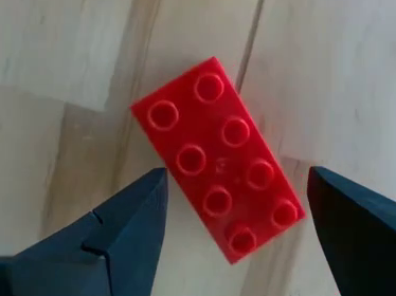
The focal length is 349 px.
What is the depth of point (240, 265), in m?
0.138
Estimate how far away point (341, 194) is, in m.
0.089
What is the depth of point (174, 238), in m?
0.132
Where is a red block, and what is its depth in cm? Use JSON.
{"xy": [221, 160], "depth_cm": 11.0}
